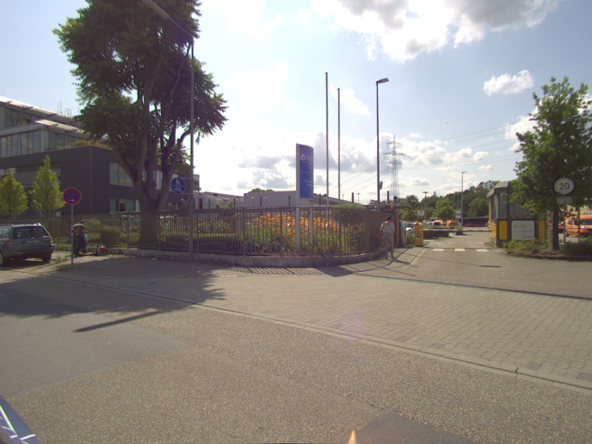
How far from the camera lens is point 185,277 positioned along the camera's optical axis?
10.7 metres

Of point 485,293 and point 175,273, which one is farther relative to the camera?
point 175,273

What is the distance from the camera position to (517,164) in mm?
16336

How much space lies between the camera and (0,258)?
14717mm

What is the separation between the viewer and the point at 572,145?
49.7 ft

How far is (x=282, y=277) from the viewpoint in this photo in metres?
10.4

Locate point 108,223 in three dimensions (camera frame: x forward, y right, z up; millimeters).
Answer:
(18125, -9260, -75)

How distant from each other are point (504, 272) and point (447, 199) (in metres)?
73.0

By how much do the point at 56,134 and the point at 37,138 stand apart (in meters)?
2.05

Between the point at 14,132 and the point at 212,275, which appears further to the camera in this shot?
the point at 14,132

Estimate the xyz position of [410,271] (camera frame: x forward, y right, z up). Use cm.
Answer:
(1151, 354, -148)

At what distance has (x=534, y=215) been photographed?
18.6m

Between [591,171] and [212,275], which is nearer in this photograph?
[212,275]

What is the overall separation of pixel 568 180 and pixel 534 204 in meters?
4.64

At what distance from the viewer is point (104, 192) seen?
3875 cm

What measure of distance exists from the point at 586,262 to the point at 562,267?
7.01 feet

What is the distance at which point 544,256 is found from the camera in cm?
1419

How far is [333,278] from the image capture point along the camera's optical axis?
10.3 meters

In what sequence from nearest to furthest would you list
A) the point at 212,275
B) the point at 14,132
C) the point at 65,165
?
the point at 212,275
the point at 65,165
the point at 14,132

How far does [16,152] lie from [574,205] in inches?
2060

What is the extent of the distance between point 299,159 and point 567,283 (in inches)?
342

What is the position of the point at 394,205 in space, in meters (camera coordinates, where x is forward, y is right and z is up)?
(21.40, 5.71, 0.94)

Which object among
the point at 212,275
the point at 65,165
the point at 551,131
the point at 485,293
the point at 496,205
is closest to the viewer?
the point at 485,293
